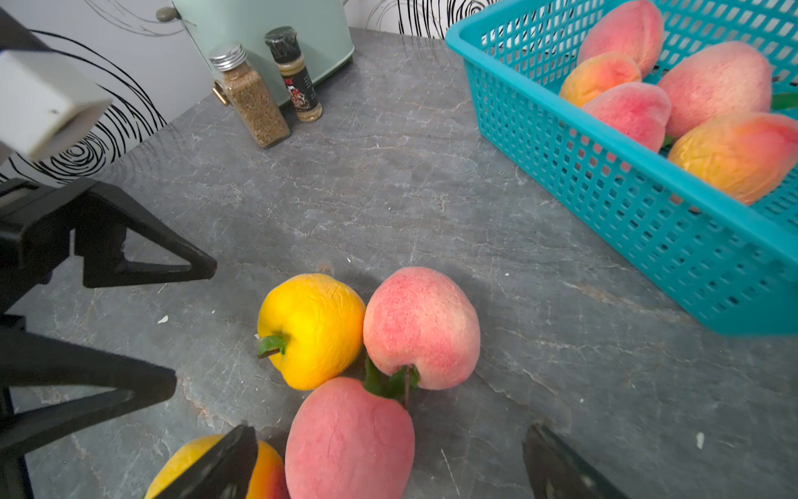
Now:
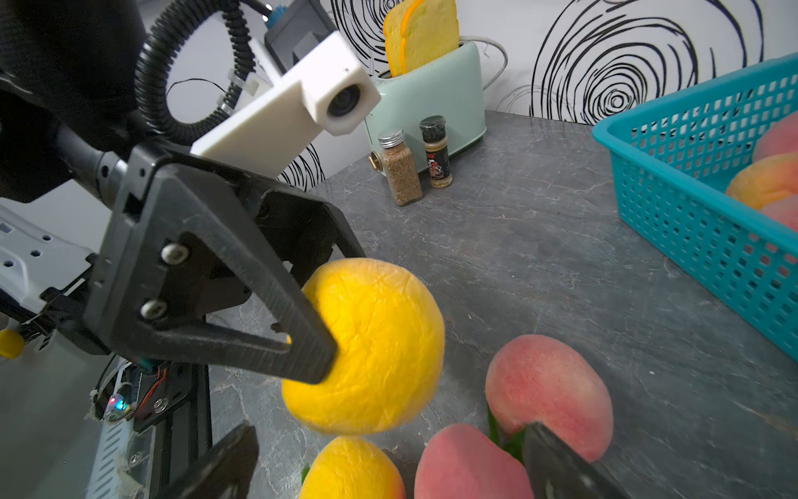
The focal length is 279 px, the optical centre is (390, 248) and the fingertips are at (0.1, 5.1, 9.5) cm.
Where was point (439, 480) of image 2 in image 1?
[302, 451]
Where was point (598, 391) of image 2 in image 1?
[470, 323]
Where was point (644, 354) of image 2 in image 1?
[501, 259]
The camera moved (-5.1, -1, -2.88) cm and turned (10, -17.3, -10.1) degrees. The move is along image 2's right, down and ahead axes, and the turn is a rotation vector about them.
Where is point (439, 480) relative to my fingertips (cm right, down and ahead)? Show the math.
Match in image 1: (302, 451)
Lens distortion: small
Without the rotation = (302, 451) rotated by (-10, 17.3, 10.1) degrees = (342, 504)
Disparity in x = 342 − 439 = -97 px
Pixels from centre = 342 − 390 = -48 px
Depth = (focal length × move right − pixels from centre × move ahead) / disparity = (279 × (-5.1) − (-48) × (-2.88)) / (-97) = (-1422.9 − 138.24) / (-97) = -1561.14 / (-97) = 16.1 cm
Right of the camera ≈ 2.9 cm
Down from the camera ≈ 12.5 cm
From the fingertips = (right, down, depth) − fingertips = (2.9, 12.5, 16.1) − (0.1, 5.1, 9.5) = (2.8, 7.4, 6.6) cm
Would the fingertips close on that exact spot? no
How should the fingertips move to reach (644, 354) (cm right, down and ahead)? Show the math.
Match in image 1: (501, 259)
Lens distortion: small
Without the rotation = (501, 259) rotated by (-10, 17.3, 10.1) degrees = (612, 349)
Disparity in x = 612 − 644 = -32 px
Pixels from centre = 612 − 390 = 222 px
Depth = (focal length × move right − pixels from centre × move ahead) / disparity = (279 × (-5.1) − 222 × (-2.88)) / (-32) = (-1422.9 − (-639.36)) / (-32) = -783.54 / (-32) = 24.5 cm
Right of the camera ≈ 22.5 cm
Down from the camera ≈ 8.7 cm
From the fingertips = (right, down, depth) − fingertips = (22.5, 8.7, 24.5) − (0.1, 5.1, 9.5) = (22.4, 3.6, 15.0) cm
Would the fingertips close on that exact spot? no
